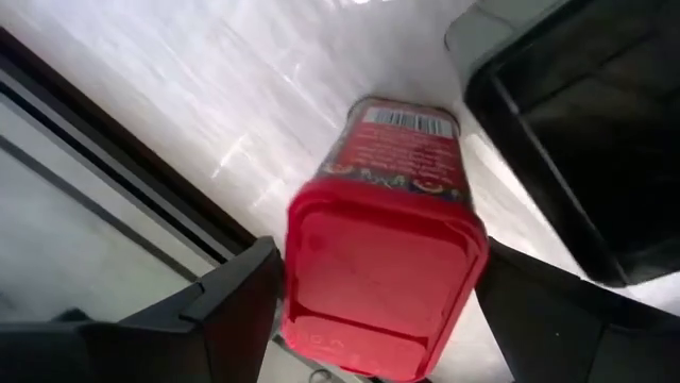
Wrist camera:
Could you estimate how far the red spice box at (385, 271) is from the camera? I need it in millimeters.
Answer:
85 millimeters
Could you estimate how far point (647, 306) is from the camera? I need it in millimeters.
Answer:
62 millimeters
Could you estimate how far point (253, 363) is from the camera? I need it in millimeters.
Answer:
82 millimeters
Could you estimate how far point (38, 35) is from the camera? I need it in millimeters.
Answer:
177 millimeters
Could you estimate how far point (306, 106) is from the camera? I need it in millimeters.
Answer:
162 millimeters
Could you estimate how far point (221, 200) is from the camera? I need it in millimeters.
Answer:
204 millimeters
